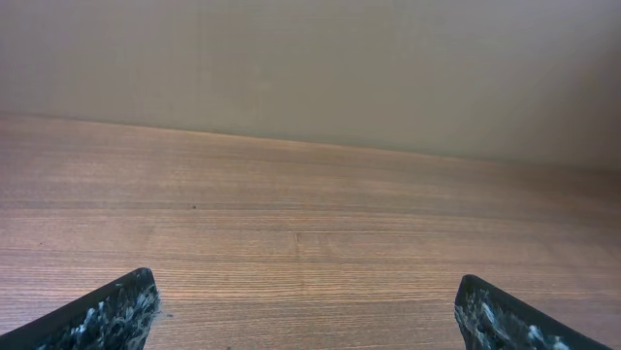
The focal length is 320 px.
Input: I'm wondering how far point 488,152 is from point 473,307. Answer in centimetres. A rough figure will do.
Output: 76cm
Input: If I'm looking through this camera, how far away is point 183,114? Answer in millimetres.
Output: 587mm
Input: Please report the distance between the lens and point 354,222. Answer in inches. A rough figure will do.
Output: 17in
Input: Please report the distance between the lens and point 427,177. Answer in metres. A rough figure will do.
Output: 0.60m
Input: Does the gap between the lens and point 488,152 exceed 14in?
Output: yes
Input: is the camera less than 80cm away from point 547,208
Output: yes
